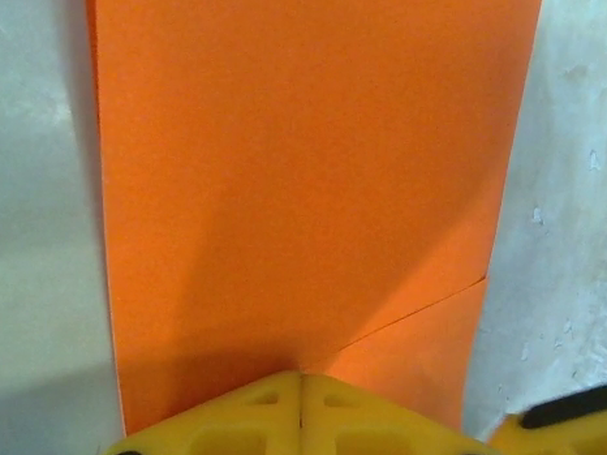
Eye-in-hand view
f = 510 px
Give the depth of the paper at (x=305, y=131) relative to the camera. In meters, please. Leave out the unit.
0.08
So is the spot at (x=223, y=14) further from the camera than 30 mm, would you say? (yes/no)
Yes
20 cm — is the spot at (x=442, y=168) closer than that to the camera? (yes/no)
Yes
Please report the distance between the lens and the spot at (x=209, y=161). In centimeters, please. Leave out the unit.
7
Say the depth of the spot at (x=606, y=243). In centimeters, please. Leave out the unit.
24
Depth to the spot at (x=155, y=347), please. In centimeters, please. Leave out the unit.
7
